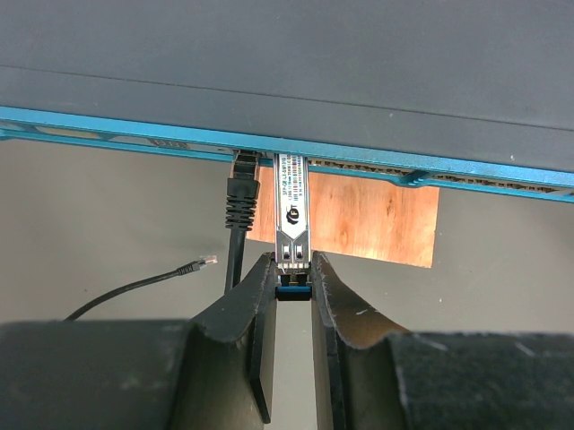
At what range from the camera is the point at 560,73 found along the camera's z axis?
0.131 meters

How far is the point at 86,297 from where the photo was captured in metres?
0.407

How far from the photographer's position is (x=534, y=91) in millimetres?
131

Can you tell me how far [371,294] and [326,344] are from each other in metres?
0.374

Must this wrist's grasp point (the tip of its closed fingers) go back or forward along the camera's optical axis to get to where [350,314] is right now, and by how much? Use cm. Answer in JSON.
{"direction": "back", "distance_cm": 6.6}

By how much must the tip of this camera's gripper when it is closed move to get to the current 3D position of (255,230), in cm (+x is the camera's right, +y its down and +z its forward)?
(-4.4, -0.1, 26.7)

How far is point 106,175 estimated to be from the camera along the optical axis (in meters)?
0.426

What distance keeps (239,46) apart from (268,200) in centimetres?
29.2

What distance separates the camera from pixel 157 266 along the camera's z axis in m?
0.415

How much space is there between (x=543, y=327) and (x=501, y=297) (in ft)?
0.199

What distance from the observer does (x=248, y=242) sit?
0.419 metres

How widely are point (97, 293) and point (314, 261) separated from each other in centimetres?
37.3

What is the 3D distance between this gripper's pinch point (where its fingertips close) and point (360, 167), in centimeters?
5.1

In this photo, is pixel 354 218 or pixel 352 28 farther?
pixel 354 218

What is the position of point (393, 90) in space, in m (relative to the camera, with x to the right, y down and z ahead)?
(0.038, -0.047, 0.131)

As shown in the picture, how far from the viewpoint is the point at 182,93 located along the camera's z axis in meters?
0.130

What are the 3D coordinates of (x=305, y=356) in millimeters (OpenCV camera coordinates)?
(16, 165, 407)

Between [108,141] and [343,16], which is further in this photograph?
[108,141]

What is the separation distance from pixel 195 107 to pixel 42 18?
0.068 metres

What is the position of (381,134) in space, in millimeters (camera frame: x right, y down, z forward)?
(33, -30, 130)

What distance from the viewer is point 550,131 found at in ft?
0.426

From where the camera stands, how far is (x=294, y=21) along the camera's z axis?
132 millimetres

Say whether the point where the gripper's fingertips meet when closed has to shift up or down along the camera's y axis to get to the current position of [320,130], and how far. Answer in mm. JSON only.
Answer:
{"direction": "up", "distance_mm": 51}

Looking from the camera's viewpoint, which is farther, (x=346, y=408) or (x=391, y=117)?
(x=391, y=117)

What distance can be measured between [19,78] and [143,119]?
49 mm

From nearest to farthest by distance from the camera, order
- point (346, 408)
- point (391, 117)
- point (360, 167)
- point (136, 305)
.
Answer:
1. point (346, 408)
2. point (391, 117)
3. point (360, 167)
4. point (136, 305)

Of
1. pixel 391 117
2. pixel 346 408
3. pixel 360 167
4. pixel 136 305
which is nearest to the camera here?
pixel 346 408
